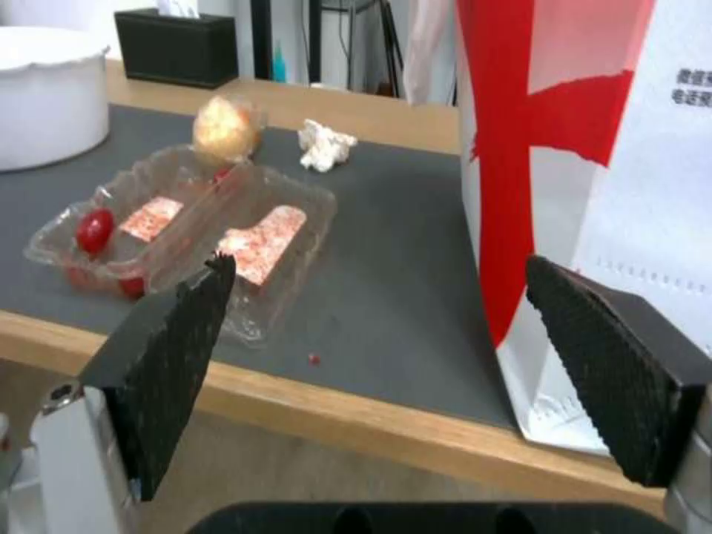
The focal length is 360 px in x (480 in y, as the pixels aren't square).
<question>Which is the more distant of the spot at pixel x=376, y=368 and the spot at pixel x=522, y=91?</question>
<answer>Depth comparison of the spot at pixel x=376, y=368 and the spot at pixel x=522, y=91: the farther is the spot at pixel x=376, y=368.</answer>
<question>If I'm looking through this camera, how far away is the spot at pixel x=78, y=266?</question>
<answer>Measured from the camera, the spot at pixel x=78, y=266 is 28.7cm away.</answer>
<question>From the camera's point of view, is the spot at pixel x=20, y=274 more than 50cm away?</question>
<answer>No</answer>
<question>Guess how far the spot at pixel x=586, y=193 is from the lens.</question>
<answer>The spot at pixel x=586, y=193 appears at a camera distance of 16.1cm.</answer>
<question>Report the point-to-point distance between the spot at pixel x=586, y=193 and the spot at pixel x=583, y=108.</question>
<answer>Going straight from the spot at pixel x=586, y=193 to the spot at pixel x=583, y=108 covers 2.8cm.</answer>
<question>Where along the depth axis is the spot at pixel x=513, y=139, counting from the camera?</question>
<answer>The image puts the spot at pixel x=513, y=139 at a depth of 19.2cm.</answer>
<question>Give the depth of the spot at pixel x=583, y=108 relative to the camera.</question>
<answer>Measured from the camera, the spot at pixel x=583, y=108 is 15.5cm away.</answer>
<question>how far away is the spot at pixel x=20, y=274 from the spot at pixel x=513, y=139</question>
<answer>The spot at pixel x=513, y=139 and the spot at pixel x=20, y=274 are 40.8cm apart.</answer>
